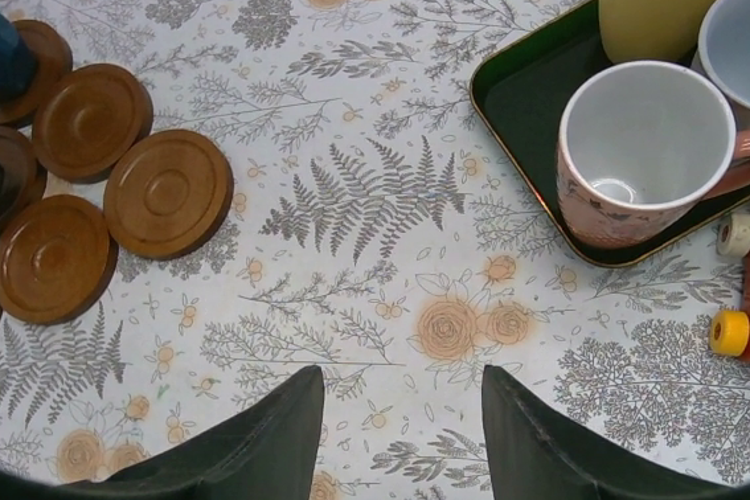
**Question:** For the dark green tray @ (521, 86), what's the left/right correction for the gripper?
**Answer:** Looks like 3.4 in right.

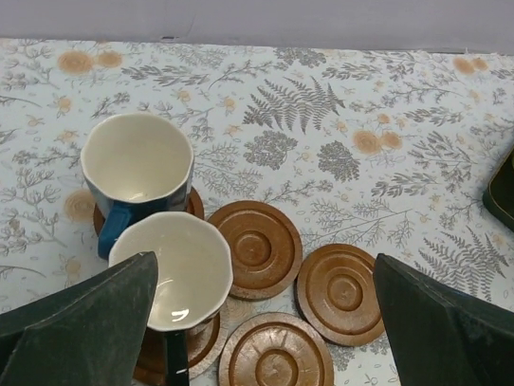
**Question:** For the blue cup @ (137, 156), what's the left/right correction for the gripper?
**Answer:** Looks like 4.3 in left.

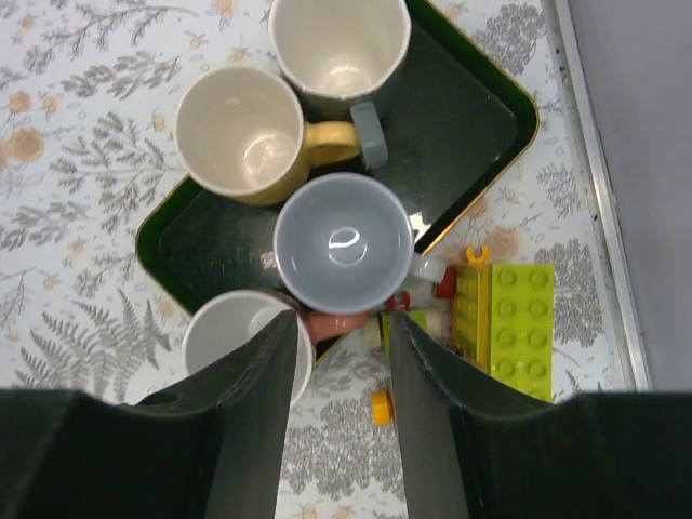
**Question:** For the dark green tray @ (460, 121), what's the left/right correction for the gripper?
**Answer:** Looks like 3.7 in right.

